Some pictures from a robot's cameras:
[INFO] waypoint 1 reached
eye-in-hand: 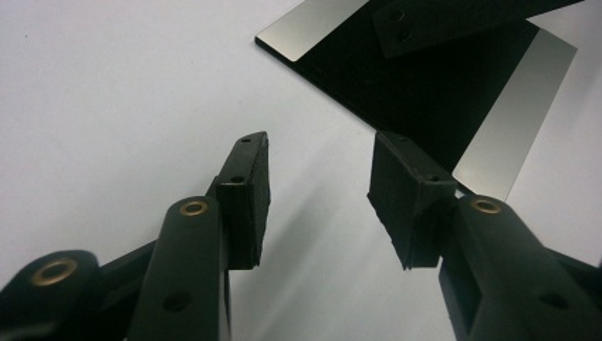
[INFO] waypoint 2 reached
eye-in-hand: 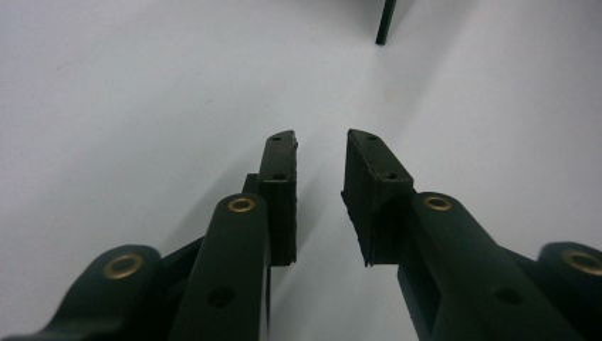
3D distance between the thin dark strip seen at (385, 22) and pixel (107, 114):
0.146 m
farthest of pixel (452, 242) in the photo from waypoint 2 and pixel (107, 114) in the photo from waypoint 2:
Pixel (107, 114) in the photo from waypoint 2
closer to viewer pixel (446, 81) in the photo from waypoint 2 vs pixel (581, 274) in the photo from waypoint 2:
Pixel (581, 274) in the photo from waypoint 2
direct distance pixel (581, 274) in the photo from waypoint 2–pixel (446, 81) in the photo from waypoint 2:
0.141 m
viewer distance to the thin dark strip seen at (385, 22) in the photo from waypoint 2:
0.170 m
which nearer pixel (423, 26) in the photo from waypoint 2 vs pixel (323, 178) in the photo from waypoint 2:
Pixel (323, 178) in the photo from waypoint 2
